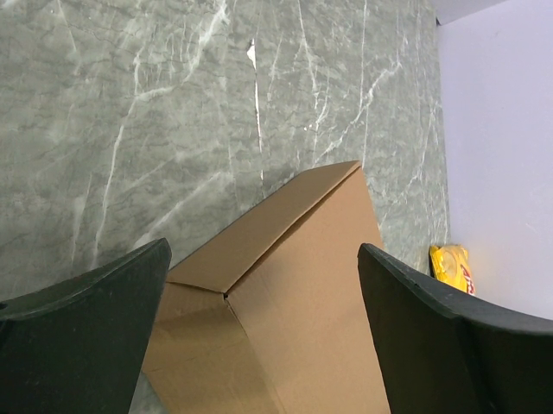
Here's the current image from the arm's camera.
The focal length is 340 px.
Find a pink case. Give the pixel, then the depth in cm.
I can't tell, because I don't see any pink case.
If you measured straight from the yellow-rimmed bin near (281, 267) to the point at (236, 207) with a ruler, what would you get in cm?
I don't see a yellow-rimmed bin.
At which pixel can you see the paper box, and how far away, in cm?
(302, 285), 21.9 cm
